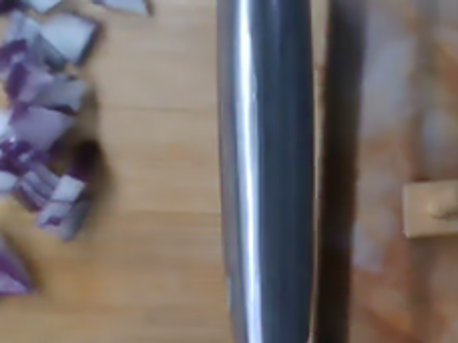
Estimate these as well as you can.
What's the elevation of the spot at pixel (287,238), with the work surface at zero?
21.8 centimetres
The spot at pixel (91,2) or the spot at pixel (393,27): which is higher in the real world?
the spot at pixel (91,2)
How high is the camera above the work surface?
36.7 centimetres
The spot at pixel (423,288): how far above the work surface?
0.0 centimetres
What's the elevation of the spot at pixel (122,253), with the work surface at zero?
1.6 centimetres
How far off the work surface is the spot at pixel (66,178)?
2.9 centimetres
